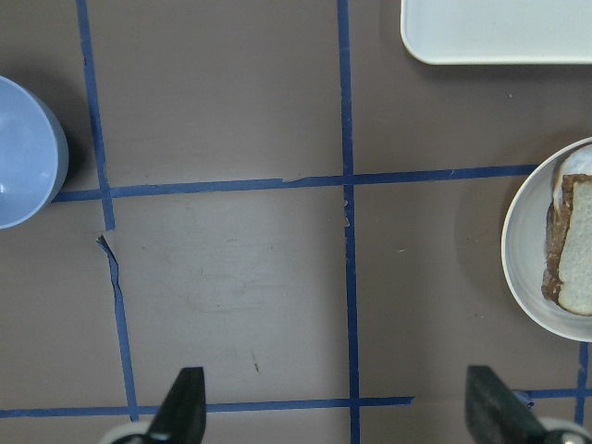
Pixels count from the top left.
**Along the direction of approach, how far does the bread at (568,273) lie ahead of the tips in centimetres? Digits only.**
24.8

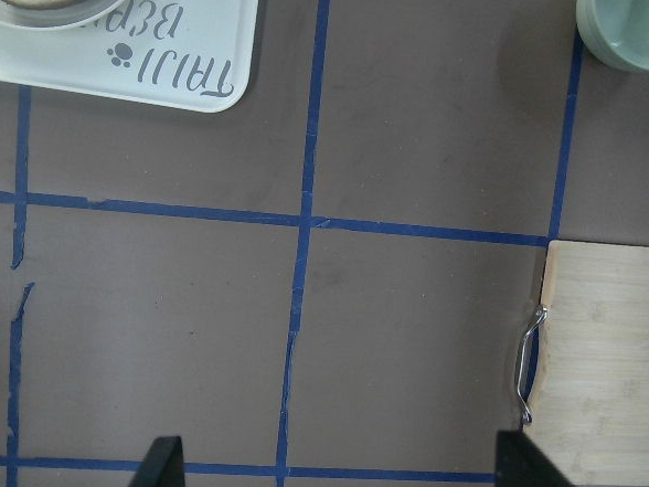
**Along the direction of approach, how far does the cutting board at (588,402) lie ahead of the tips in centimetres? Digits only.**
32.7

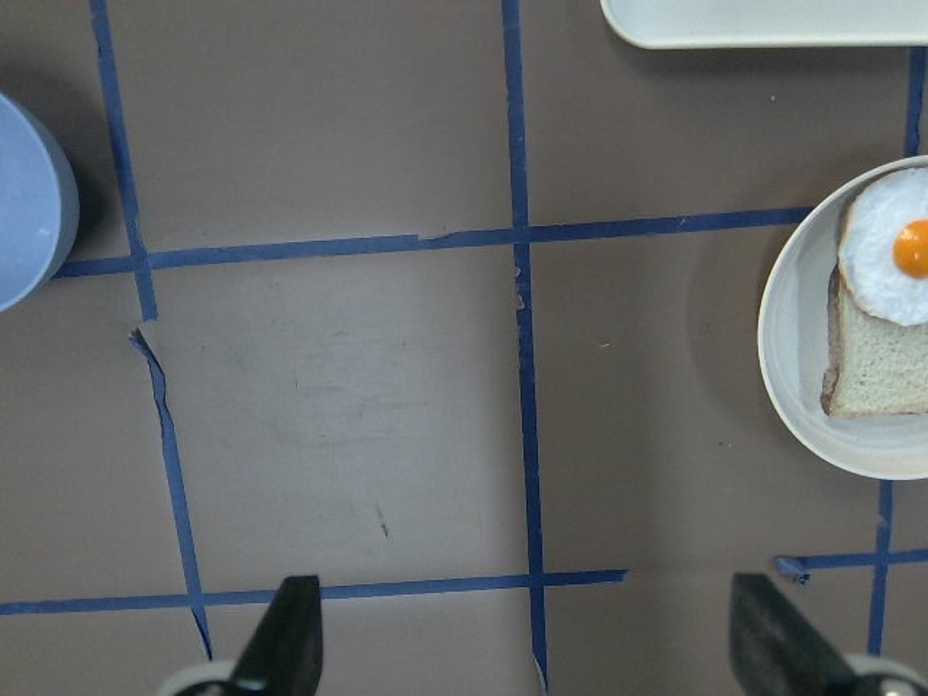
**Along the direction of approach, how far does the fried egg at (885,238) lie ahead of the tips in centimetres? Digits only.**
24.6

